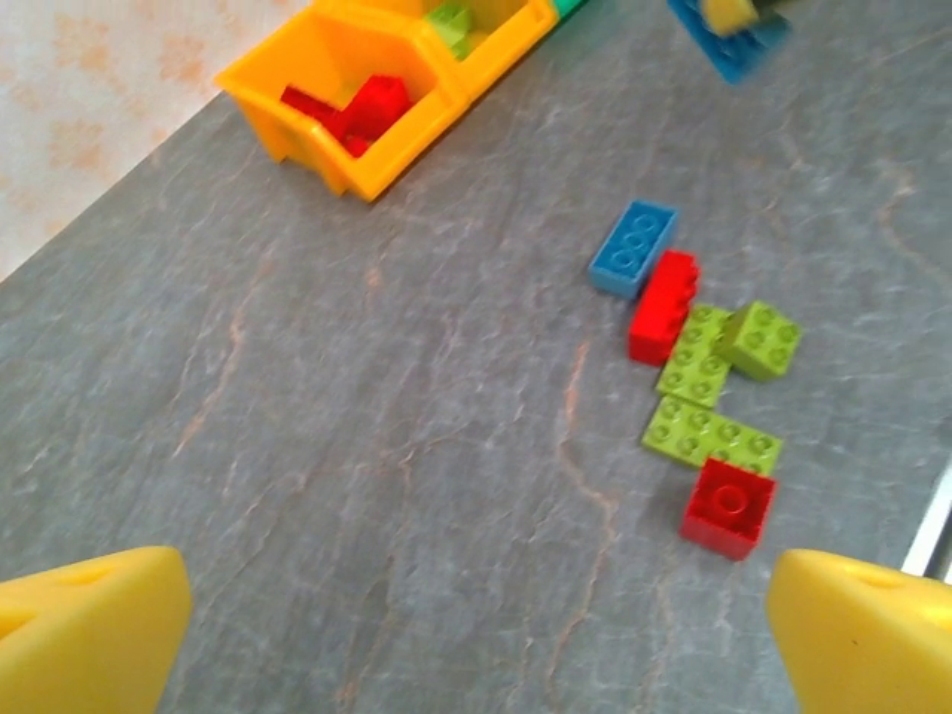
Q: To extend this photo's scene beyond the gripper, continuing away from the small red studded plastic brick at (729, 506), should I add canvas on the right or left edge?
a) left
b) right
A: a
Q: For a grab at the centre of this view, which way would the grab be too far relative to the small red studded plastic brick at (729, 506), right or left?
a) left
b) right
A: a
